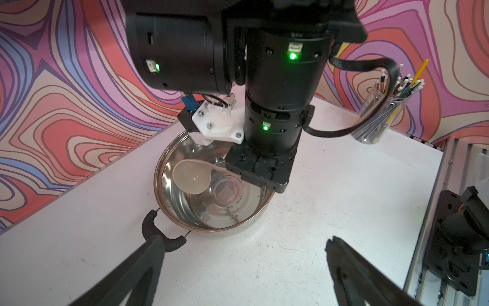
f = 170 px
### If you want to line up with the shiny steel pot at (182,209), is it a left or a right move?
Left

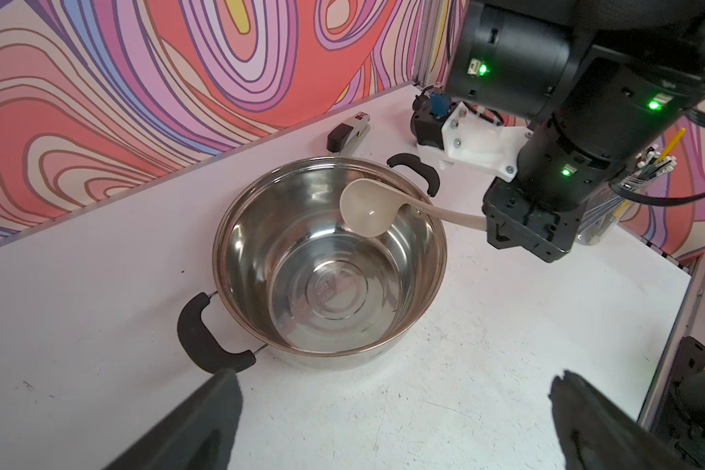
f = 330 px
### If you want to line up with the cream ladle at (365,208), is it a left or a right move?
Left

